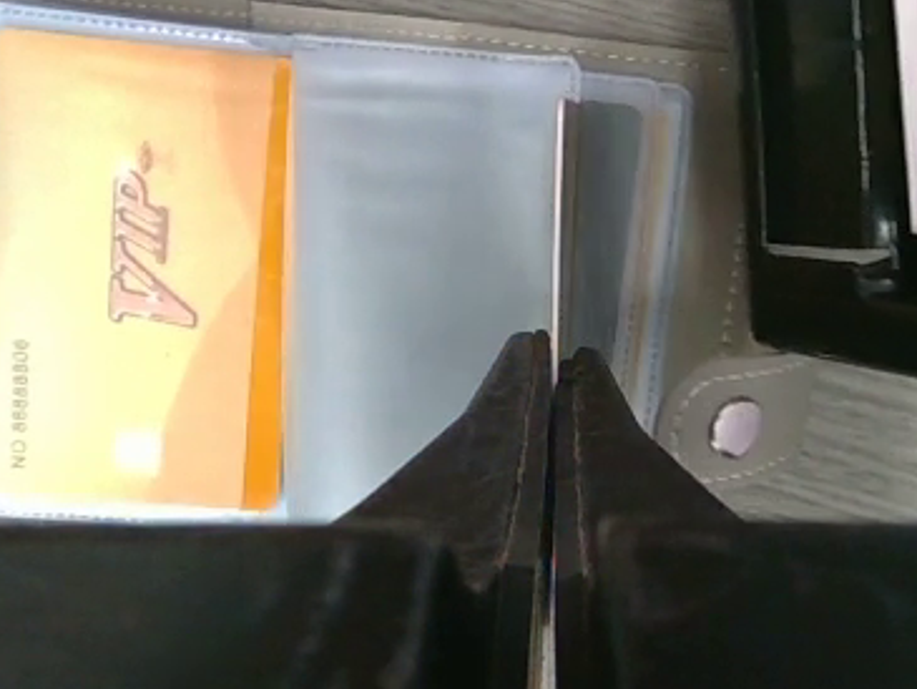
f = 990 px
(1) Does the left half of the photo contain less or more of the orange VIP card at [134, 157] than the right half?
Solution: more
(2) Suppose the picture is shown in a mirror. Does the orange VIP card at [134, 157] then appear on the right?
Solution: yes
